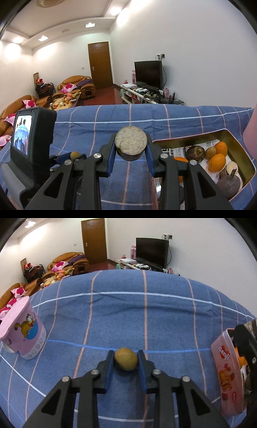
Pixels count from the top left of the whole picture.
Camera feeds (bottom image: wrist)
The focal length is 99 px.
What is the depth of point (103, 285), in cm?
15.6
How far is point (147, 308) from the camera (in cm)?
15.1
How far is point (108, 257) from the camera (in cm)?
331.7
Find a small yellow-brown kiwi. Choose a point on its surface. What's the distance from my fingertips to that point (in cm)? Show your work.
Where the fingertips would meet: pixel (125, 354), depth ≈ 13.1 cm
Small yellow-brown kiwi: pixel (126, 361), depth ≈ 10.2 cm
Ahead = object depth - fingertip depth = 10.2 - 13.1 = -2.9 cm
Right of the fingertips ≈ 0.1 cm
Down from the fingertips ≈ 0.0 cm
Total distance = √(ahead² + right² + down²) = √((-2.9)² + 0.1² + 0.0²) = 2.9 cm
